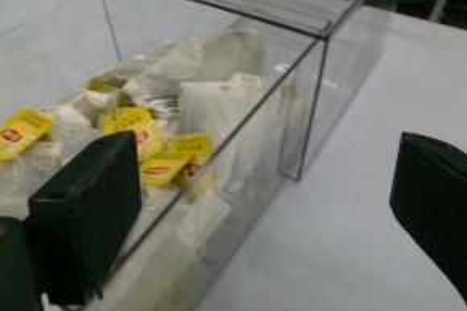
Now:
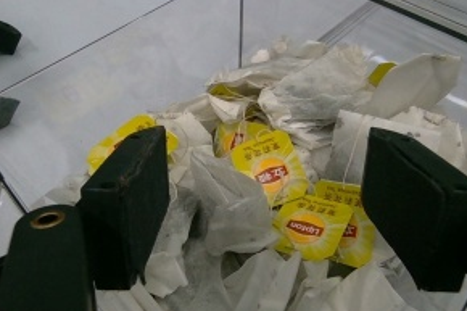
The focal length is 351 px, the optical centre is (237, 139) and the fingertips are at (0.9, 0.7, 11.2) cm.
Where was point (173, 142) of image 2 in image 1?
[53, 127]
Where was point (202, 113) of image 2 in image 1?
[80, 104]
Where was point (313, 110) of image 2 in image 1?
[165, 88]
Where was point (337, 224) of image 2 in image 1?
[179, 163]
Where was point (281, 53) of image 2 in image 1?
[150, 54]
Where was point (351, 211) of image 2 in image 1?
[193, 153]
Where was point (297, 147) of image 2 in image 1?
[156, 118]
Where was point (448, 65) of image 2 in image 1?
[251, 38]
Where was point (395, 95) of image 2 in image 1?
[219, 65]
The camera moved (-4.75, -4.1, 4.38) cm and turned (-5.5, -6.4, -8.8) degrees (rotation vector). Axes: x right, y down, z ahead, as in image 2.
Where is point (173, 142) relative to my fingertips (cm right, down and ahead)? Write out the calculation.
Match in image 1: (53, 127)
Lens distortion: small
Without the rotation = (53, 127) rotated by (5.5, 6.4, 8.8) degrees = (105, 70)
Parallax in y = 70 - 142 = -72 px
Pixels from centre = 70 - 139 = -69 px
Depth = (focal length * move down - pixels from centre * move ahead) / parallax = (351 * (-4.1) - (-69) * 4.38) / (-72) = (-1439.1 - (-302.22)) / (-72) = -1136.88 / (-72) = 15.8 cm
Right of the camera = (x - centre x) * depth / focal length = (173 - 237) * 15.8 / 351 = -2.9 cm
Down from the camera = (y - centre y) * depth / focal length = (142 - 139) * 15.8 / 351 = 0.1 cm
From the fingertips = (right, down, depth) - fingertips = (-2.9, 0.1, 15.8) - (0.9, 0.7, 11.2) = (-3.8, -0.6, 4.6) cm
Would closing now pinch that exact spot? no
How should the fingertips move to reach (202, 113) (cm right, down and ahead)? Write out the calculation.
Match in image 1: (80, 104)
Lens distortion: small
Without the rotation = (80, 104) rotated by (5.5, 6.4, 8.8) degrees = (132, 52)
Parallax in x = 132 - 202 = -70 px
Pixels from centre = 132 - 237 = -105 px
Depth = (focal length * move right - pixels from centre * move ahead) / parallax = (351 * (-4.75) - (-105) * 4.38) / (-70) = (-1667.25 - (-459.9)) / (-70) = -1207.35 / (-70) = 17.2 cm
Right of the camera = (x - centre x) * depth / focal length = (202 - 237) * 17.2 / 351 = -1.7 cm
Down from the camera = (y - centre y) * depth / focal length = (113 - 139) * 17.2 / 351 = -1.3 cm
From the fingertips = (right, down, depth) - fingertips = (-1.7, -1.3, 17.2) - (0.9, 0.7, 11.2) = (-2.6, -2.0, 6.0) cm
Would closing now pinch that exact spot? no
